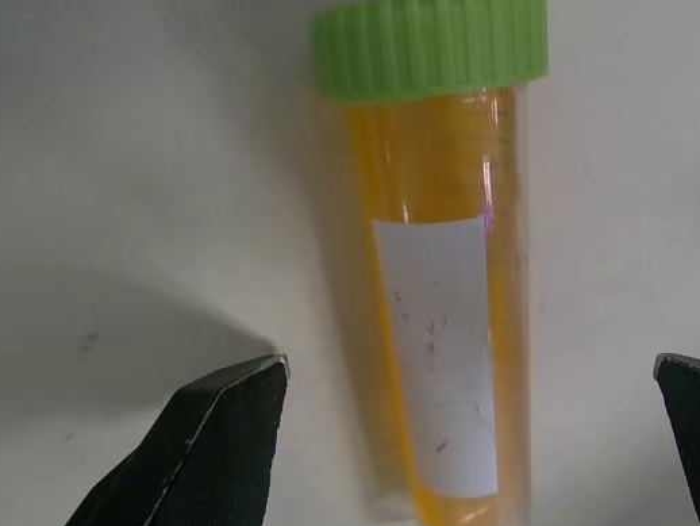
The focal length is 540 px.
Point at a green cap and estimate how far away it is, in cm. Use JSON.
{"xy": [383, 50], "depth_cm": 7.0}
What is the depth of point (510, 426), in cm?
11.2
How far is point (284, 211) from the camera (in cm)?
9.4
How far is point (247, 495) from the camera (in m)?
0.081
